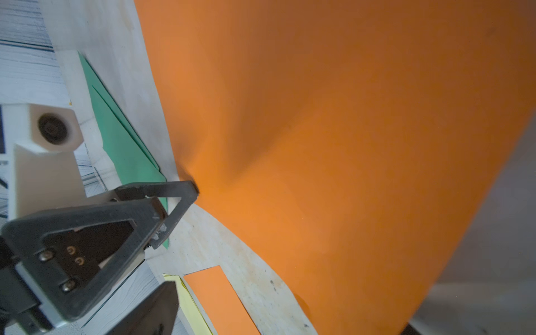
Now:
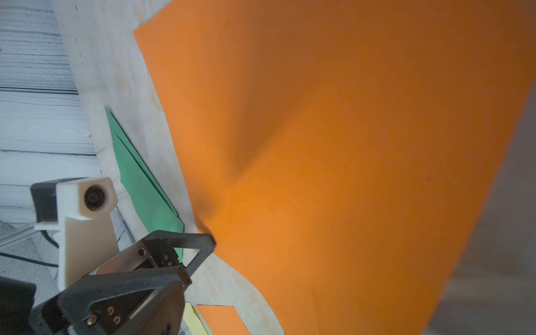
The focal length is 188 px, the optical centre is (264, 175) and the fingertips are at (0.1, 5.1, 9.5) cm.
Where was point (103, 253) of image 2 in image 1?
[66, 198]
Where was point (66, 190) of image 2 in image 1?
[14, 112]
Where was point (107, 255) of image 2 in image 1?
[70, 199]
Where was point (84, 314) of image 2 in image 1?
[36, 247]
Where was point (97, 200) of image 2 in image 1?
[57, 134]
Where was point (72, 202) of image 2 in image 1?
[22, 127]
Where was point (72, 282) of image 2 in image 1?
[24, 215]
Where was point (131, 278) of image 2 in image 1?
[95, 208]
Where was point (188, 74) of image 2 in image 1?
out of view
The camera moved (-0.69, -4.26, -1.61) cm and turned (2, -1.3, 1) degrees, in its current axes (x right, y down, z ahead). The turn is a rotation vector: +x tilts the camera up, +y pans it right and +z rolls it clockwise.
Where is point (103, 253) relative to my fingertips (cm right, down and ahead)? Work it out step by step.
Match in image 1: (66, 198)
Lens distortion: small
Without the rotation = (66, 198) rotated by (-2, 1.3, -1) degrees = (74, 207)
Parallax in y = 207 - 253 = -46 px
Pixels from centre = 207 - 175 = 32 px
Depth = (focal length * move down - pixels from centre * move ahead) / parallax = (188 * (-4.26) - 32 * (-1.61)) / (-46) = (-800.88 - (-51.52)) / (-46) = -749.36 / (-46) = 16.3 cm
Right of the camera: about -14.1 cm
Down from the camera: about 6.4 cm
Offset = (right, down, depth) - fingertips = (-14.1, 6.4, 16.3) - (0.1, 5.1, 9.5) = (-14.2, 1.3, 6.8) cm
Would the fingertips close on that exact spot? no
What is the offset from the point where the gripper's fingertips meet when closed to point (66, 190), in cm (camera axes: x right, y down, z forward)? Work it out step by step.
Match in image 1: (14, 112)
Lens distortion: small
Without the rotation = (14, 112) rotated by (-2, 1.3, -1) degrees = (27, 125)
Parallax in y = 125 - 190 = -65 px
Pixels from centre = 125 - 175 = -50 px
Depth = (focal length * move down - pixels from centre * move ahead) / parallax = (188 * (-4.26) - (-50) * (-1.61)) / (-65) = (-800.88 - 80.5) / (-65) = -881.38 / (-65) = 13.6 cm
Right of the camera = (x - centre x) * depth / focal length = (66 - 264) * 13.6 / 188 = -14.3 cm
Down from the camera = (y - centre y) * depth / focal length = (190 - 175) * 13.6 / 188 = 1.1 cm
Offset = (right, down, depth) - fingertips = (-14.3, 1.1, 13.6) - (0.1, 5.1, 9.5) = (-14.4, -4.0, 4.1) cm
Would the fingertips close on that exact spot? no
